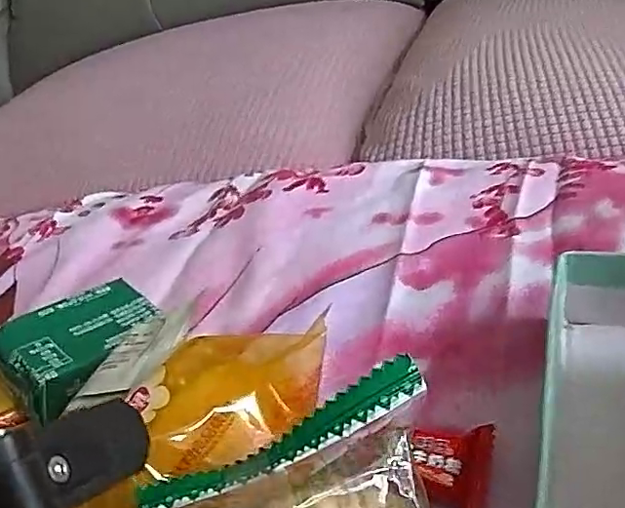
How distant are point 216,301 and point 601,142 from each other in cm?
23.3

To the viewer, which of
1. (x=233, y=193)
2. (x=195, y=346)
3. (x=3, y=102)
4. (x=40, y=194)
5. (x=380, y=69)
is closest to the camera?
(x=195, y=346)

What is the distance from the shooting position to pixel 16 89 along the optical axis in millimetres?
1076

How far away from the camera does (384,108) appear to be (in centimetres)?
46.7

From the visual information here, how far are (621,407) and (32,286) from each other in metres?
0.298

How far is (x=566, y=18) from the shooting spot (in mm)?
496

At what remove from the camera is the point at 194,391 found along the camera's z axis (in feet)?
0.503

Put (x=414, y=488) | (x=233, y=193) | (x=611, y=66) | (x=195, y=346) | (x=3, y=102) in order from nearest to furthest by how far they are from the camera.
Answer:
(x=414, y=488) < (x=195, y=346) < (x=233, y=193) < (x=611, y=66) < (x=3, y=102)

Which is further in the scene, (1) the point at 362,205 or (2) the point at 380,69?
(2) the point at 380,69

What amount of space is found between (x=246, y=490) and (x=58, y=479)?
3.7 centimetres

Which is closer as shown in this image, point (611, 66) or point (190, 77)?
point (611, 66)

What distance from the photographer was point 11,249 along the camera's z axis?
36.5 cm

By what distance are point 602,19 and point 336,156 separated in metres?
0.283

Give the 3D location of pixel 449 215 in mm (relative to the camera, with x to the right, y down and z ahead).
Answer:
(63, -19, 273)

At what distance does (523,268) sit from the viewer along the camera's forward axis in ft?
0.751

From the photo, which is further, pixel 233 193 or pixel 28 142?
pixel 28 142

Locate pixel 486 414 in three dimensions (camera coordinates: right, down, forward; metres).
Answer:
(0.055, 0.049, 0.178)

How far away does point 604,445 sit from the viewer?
0.510ft

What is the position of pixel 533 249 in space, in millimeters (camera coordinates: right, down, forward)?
(90, -5, 237)

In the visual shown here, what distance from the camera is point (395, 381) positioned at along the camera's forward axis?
11.8 centimetres

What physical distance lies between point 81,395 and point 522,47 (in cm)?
43.2

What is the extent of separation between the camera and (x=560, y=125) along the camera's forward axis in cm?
34.1

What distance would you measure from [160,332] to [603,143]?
270mm
